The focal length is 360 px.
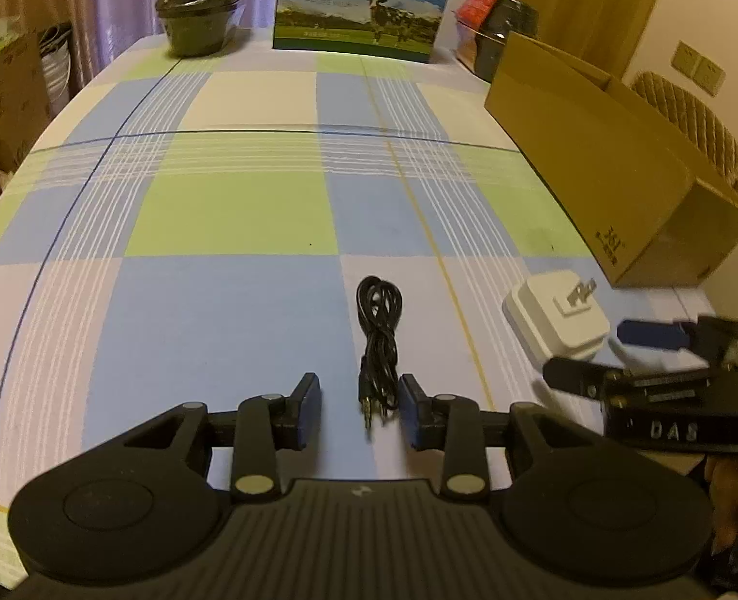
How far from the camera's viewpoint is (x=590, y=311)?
206 millimetres

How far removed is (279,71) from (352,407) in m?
0.443

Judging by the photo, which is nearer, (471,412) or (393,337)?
(471,412)

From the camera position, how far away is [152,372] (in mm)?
159

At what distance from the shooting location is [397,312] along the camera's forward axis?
0.200m

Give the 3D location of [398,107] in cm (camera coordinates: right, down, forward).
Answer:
(3.6, -23.1, 38.9)

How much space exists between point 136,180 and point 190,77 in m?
0.236

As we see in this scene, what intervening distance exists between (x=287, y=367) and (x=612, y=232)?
0.939 ft

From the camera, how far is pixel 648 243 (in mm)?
224

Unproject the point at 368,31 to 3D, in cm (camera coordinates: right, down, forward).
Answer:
(0.2, -43.1, 46.5)

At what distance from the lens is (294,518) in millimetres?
52

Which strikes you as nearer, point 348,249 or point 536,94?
point 348,249

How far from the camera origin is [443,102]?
427 mm

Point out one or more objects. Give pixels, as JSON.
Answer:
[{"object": "bundled black audio cable", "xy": [377, 344]}]

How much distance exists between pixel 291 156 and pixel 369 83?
22.1cm

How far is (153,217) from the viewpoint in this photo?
22.1cm

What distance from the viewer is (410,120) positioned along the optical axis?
0.373 metres
